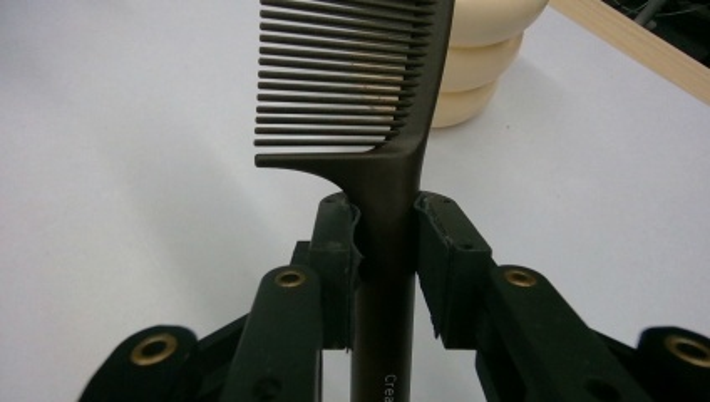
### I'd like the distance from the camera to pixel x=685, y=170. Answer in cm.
Around 24.9 cm

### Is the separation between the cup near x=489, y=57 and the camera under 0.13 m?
No

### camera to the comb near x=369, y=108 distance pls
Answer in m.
Around 0.095 m

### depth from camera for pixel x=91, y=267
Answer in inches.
Around 7.2 in

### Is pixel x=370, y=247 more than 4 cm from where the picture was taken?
Yes

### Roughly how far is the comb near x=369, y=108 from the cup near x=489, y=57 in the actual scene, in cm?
Around 13.2 cm

